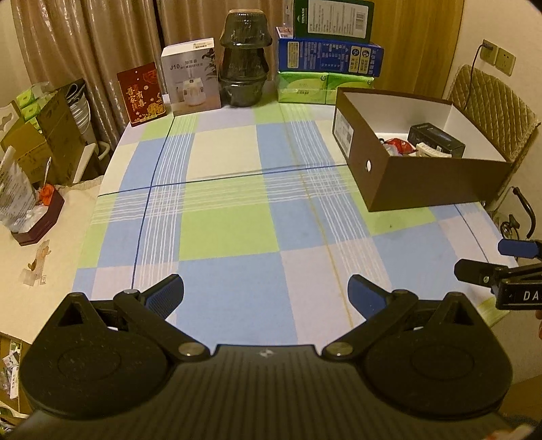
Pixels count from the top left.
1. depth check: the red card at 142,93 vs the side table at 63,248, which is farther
Looks like the side table.
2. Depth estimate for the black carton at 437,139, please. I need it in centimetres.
The camera is 45.0 centimetres from the black carton at 437,139.
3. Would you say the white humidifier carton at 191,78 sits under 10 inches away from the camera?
No.
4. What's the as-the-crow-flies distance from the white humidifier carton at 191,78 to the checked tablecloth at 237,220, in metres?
Best guess: 0.404 metres.
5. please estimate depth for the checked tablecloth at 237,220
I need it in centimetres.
Around 39.6 centimetres.
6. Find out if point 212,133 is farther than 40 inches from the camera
No.
